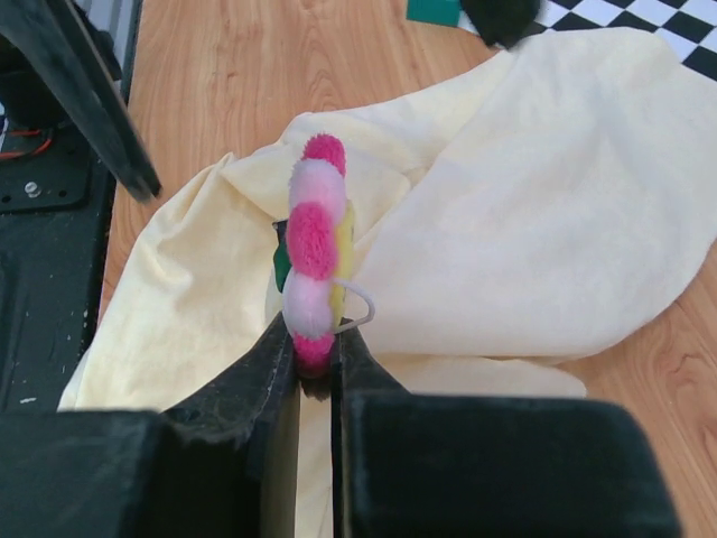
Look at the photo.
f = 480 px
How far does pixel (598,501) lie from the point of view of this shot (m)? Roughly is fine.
0.03
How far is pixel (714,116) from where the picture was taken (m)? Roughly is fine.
0.40
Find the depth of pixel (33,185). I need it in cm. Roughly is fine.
34
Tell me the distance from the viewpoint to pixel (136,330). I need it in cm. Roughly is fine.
26
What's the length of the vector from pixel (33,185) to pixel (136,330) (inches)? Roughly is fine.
7
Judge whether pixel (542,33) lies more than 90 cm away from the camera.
No
